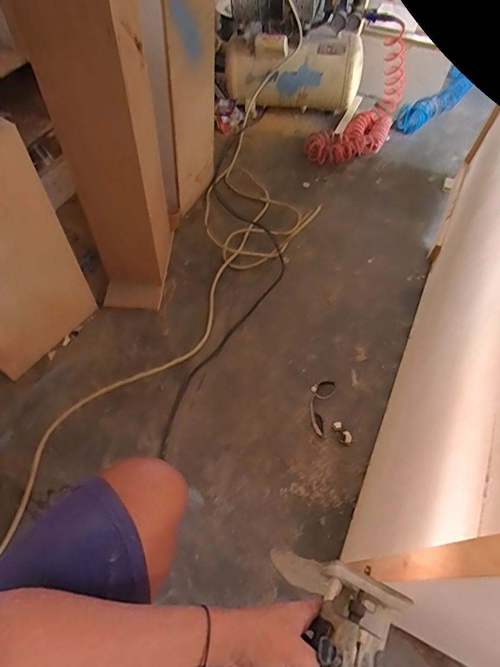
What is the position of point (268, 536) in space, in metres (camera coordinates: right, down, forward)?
(0.035, 0.382, 0.722)

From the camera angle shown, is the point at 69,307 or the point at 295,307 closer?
the point at 69,307

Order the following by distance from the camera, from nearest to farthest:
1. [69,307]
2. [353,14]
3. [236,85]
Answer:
[69,307] → [353,14] → [236,85]

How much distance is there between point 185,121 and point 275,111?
73.0 centimetres

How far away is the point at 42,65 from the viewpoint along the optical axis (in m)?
0.622

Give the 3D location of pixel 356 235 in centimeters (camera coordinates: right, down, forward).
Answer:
(34.1, -31.6, 123.0)

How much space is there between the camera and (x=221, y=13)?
6.026 feet

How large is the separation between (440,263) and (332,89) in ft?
2.975

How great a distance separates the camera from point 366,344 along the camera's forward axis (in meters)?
0.983

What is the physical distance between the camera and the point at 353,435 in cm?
83.3

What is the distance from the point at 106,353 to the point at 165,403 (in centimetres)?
20.3

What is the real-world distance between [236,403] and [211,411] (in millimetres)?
58

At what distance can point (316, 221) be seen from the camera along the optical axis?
4.043 ft

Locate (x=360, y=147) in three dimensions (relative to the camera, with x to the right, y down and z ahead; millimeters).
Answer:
(425, -711, 1465)

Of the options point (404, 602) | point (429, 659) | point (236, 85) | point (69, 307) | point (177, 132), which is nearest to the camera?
point (404, 602)

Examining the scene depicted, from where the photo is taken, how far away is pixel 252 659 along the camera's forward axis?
36.7 centimetres

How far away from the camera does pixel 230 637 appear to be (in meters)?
0.373

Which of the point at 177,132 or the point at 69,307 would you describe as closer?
the point at 69,307

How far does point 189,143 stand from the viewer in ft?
3.528

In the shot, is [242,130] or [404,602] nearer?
[404,602]

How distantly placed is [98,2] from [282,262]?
68.8 centimetres

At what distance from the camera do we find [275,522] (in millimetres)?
736

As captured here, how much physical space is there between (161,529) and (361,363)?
65.2 centimetres
